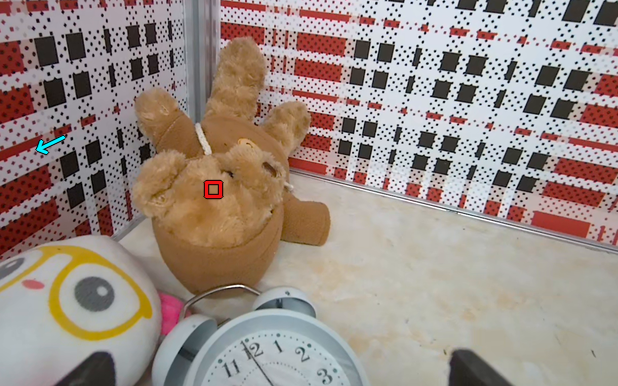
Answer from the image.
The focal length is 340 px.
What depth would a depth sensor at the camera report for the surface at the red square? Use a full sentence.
In this image, the depth of the surface at the red square is roughly 256 millimeters.
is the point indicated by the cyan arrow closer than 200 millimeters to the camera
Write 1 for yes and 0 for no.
0
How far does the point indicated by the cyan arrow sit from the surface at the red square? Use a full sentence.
Measured point to point, the surface at the red square and the point indicated by the cyan arrow are 183 millimeters apart.
